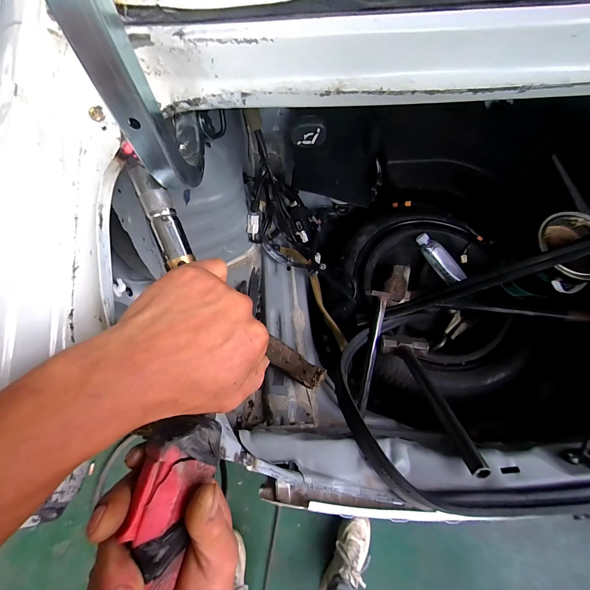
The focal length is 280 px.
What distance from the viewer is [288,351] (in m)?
0.645

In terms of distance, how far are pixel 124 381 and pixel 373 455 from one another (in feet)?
1.240

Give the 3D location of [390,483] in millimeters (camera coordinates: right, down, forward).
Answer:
(133, 262, 390)

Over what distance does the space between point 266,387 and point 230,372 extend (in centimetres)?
50.4

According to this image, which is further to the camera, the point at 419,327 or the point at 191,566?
the point at 419,327

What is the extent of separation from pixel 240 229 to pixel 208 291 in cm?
54.2

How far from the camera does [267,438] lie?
0.424m

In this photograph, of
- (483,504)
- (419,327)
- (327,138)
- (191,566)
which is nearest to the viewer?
(191,566)

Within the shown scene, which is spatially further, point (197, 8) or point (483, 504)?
point (483, 504)

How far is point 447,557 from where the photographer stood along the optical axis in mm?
943

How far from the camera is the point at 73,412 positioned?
13.4 cm

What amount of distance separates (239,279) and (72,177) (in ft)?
1.800

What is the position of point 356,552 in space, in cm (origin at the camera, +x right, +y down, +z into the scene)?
(19.1, 80.3, 87.0)

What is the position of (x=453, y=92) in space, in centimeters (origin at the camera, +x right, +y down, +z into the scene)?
(10.9, -13.9, 19.8)

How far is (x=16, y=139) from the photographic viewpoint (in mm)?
202

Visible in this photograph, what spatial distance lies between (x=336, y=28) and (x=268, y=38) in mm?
46

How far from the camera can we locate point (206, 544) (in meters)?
0.174

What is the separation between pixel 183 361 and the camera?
6.39 inches

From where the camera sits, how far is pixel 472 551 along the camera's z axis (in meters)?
0.933

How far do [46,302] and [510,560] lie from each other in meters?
1.385

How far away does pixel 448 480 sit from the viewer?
410 millimetres

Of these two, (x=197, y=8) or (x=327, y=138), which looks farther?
(x=327, y=138)

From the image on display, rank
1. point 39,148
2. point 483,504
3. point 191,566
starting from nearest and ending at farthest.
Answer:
point 191,566 → point 39,148 → point 483,504
